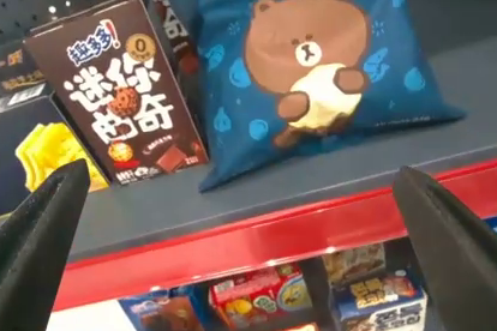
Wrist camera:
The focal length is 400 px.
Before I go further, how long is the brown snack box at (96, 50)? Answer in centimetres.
Approximately 14.0 cm.
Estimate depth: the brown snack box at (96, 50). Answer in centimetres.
It's 27.3 cm away.
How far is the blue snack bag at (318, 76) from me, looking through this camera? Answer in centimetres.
Approximately 26.1 cm.
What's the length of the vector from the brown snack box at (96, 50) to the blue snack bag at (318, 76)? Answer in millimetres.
153 mm or so.
